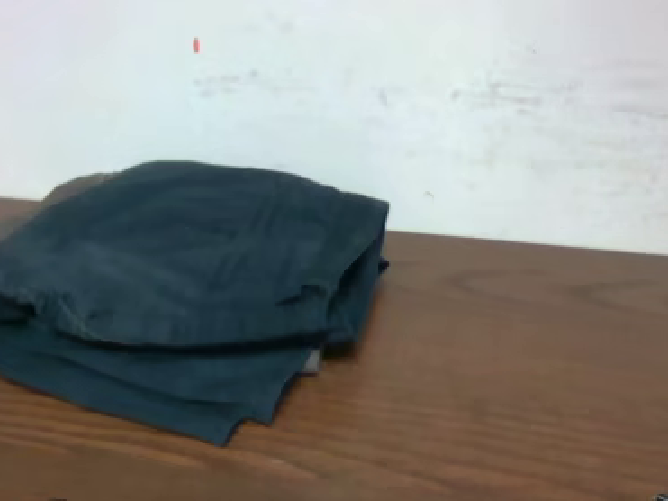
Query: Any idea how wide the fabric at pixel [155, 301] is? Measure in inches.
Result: About 10 inches, judging by the image.
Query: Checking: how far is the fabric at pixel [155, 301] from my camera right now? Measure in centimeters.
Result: 38 centimeters, roughly.
